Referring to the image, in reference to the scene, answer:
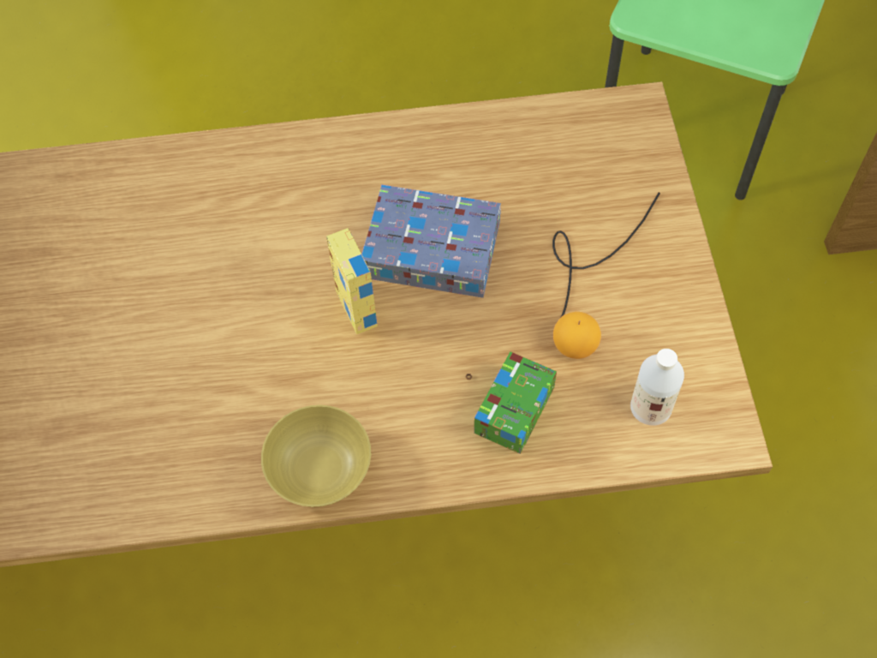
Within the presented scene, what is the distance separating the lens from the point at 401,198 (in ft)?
6.687

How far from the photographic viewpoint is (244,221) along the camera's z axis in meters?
2.090

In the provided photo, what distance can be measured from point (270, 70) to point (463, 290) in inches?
58.00

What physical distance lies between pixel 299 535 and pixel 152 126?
124.8cm

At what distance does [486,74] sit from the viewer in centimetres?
318.6

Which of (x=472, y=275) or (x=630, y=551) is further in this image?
(x=630, y=551)

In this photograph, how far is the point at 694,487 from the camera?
2.574m

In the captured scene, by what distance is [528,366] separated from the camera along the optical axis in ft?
6.118

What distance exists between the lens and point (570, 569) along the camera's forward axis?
2.487 m

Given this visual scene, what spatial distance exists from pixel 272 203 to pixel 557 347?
598mm

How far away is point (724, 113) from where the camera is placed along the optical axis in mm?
3103

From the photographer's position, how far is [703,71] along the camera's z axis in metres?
3.178

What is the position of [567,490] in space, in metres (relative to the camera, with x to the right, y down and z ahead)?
(0.203, 0.255, 1.822)

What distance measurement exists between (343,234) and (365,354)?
0.710 feet

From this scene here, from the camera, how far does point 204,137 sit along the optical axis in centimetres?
218.9

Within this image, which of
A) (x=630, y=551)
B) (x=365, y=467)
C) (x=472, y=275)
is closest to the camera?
(x=365, y=467)

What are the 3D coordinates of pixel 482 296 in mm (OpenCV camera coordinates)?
(76, -56, 1997)

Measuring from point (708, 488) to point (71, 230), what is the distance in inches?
57.36

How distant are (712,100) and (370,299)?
160.3 centimetres

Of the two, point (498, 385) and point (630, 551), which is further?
point (630, 551)

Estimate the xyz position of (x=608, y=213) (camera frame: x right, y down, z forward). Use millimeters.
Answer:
(307, -208, 2084)

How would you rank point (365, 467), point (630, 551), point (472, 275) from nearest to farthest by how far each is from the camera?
point (365, 467)
point (472, 275)
point (630, 551)

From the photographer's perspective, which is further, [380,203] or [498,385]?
[380,203]
